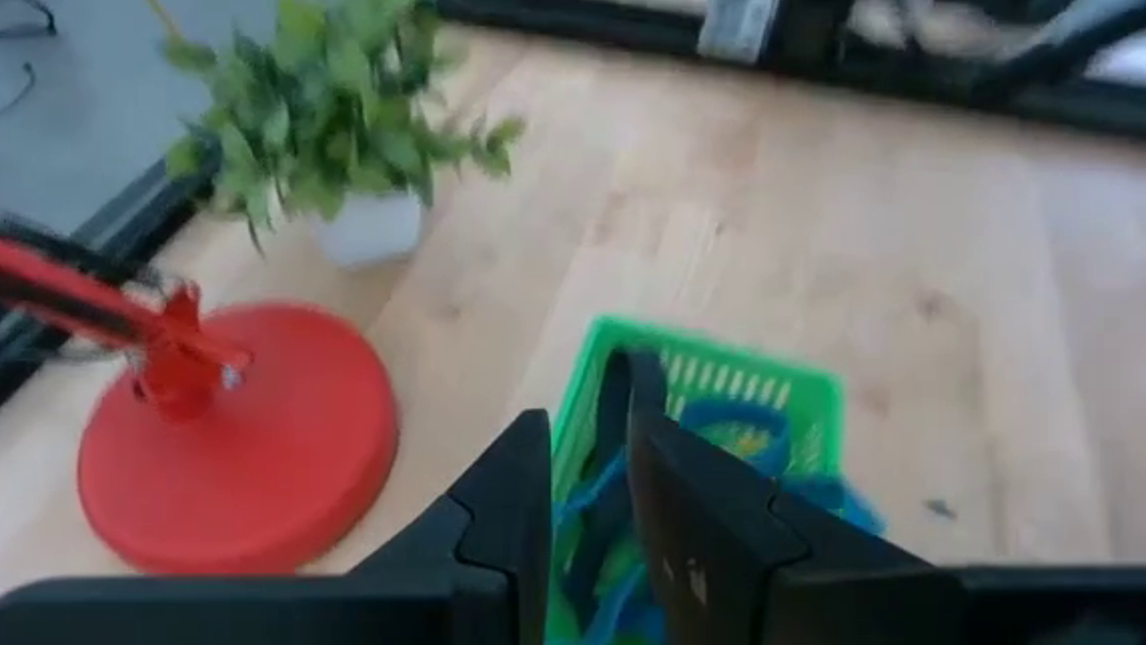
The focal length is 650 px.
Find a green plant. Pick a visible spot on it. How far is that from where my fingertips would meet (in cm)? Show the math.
Where the fingertips would meet: at (584, 429), depth ≈ 11.0 cm
Green plant: at (315, 125), depth ≈ 29.5 cm
Ahead = object depth − fingertip depth = 29.5 − 11.0 = 18.5 cm
Right of the fingertips ≈ -10.5 cm
Down from the fingertips ≈ -10.6 cm
Distance = √(ahead² + right² + down²) = √(18.5² + (-10.5)² + (-10.6)²) = 23.8 cm
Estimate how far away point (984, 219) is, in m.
0.426
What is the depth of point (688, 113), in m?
0.508
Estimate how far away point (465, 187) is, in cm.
45.3
